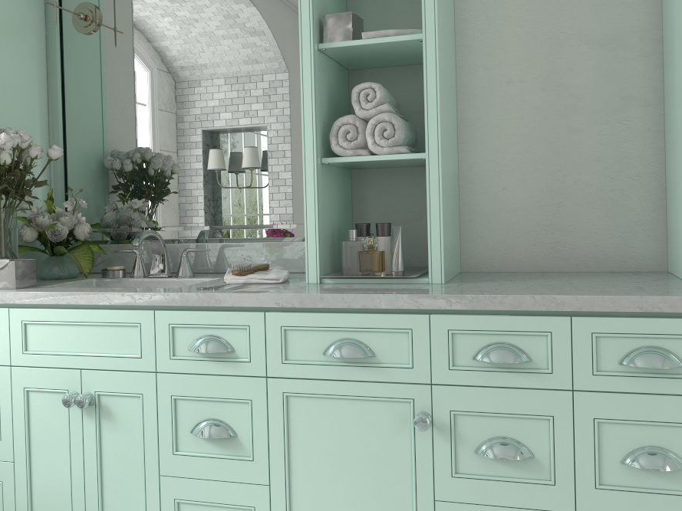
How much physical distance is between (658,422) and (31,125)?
2.83m

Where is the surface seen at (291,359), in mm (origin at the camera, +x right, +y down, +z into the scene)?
(-156, 332, 2195)

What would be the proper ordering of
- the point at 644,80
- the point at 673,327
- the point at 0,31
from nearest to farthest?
the point at 673,327 < the point at 644,80 < the point at 0,31

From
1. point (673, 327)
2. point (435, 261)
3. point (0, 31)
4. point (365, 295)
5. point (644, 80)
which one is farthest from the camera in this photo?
point (0, 31)

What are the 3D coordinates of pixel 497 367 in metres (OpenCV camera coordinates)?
(0.46, 0.33, 2.00)

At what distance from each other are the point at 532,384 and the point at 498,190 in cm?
94

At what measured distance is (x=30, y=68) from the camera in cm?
313

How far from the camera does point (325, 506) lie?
2.19m

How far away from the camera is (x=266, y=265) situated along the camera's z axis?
2.70 metres

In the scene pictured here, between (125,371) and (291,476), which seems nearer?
(291,476)

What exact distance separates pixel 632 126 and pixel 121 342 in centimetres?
201

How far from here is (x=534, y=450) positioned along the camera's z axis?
1.99 m

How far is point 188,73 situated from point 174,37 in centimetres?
18

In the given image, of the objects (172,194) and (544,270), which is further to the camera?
(172,194)

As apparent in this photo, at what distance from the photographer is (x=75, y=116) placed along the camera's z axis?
322 cm

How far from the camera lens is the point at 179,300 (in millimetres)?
2287

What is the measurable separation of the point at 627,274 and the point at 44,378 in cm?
213

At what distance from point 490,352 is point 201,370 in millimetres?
952

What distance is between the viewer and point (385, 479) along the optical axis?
83.7 inches

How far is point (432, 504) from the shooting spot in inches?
82.0

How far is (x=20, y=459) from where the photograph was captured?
253 centimetres

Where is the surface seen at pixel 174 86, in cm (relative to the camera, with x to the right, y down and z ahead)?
(-75, -77, 305)

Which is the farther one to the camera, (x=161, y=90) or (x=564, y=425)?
(x=161, y=90)
